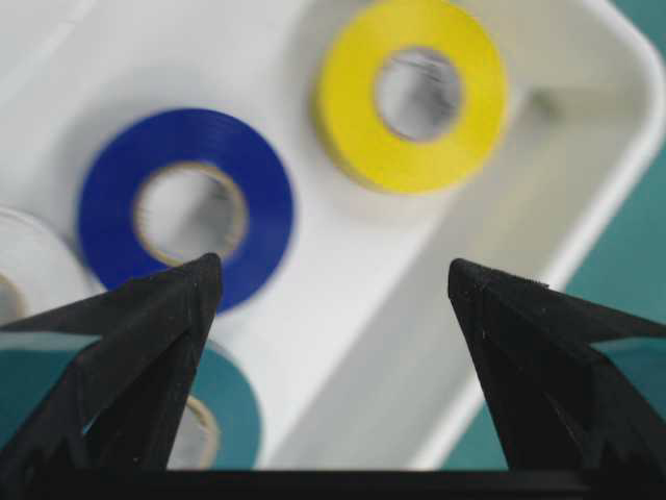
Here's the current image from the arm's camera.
Camera distance of the white roll @ 24,264? -> about 22.0 cm
Of the spot at pixel 589,180 and the spot at pixel 594,261, which lies nearer to the camera? -> the spot at pixel 589,180
Using depth, how far is the white roll @ 24,264 from the spot at pixel 589,180? -> about 20.7 cm
Is the spot at pixel 184,280 more in the foreground than the spot at pixel 380,361? -> yes
